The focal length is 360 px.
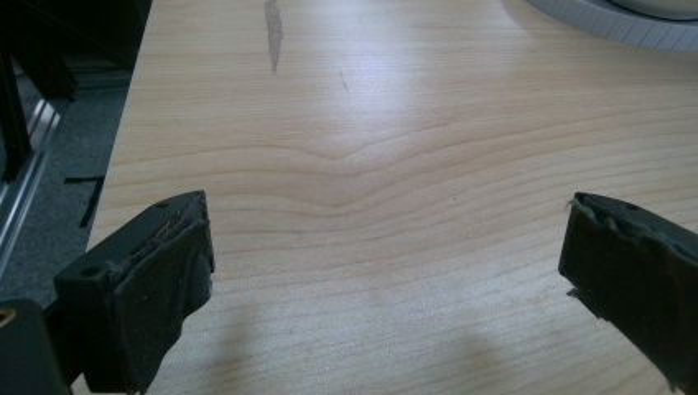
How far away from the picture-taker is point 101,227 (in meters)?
0.124

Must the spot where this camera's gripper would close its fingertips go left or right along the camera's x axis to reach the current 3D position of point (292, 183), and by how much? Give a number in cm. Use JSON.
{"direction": "left", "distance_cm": 3.3}

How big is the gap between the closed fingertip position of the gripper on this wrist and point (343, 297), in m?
0.033

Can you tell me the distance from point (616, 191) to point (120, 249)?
17.9 cm

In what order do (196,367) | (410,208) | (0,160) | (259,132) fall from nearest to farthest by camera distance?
(196,367) → (410,208) → (259,132) → (0,160)

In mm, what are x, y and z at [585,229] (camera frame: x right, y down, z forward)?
(54, 7, 82)

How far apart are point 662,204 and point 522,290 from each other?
0.270 ft

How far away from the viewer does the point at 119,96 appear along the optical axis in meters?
1.345

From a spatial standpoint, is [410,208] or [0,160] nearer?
[410,208]

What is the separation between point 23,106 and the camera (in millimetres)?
1219

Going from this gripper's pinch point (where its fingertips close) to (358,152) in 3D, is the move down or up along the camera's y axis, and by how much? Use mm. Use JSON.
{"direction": "up", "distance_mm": 22}

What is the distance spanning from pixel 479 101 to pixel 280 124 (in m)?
0.102

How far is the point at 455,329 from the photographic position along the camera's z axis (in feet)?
0.370

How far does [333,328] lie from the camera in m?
0.111

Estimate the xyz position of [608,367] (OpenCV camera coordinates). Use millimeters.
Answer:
(79, 52, 108)

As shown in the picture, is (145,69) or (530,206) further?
(145,69)

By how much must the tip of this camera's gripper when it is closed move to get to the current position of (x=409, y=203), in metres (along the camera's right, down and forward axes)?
(0.014, 0.000, 0.030)

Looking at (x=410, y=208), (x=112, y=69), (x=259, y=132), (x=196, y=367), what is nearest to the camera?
(x=196, y=367)

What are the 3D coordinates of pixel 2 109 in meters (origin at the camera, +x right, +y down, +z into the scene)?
(-1.043, -0.266, 1.070)

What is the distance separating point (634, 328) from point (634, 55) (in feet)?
0.734

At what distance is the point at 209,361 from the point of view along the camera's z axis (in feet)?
0.339

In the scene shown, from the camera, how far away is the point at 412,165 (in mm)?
154

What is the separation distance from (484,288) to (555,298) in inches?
0.95

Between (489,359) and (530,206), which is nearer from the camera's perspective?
(489,359)

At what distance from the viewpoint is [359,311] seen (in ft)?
0.376

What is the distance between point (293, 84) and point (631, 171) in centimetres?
16.4

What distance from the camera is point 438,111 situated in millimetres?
177
